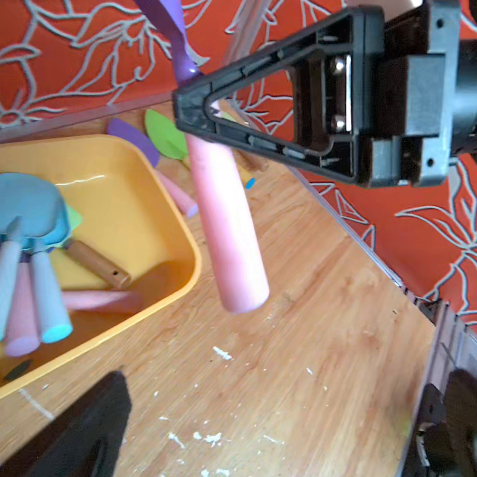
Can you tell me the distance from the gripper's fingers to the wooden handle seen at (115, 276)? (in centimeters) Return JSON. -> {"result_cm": 36.4}
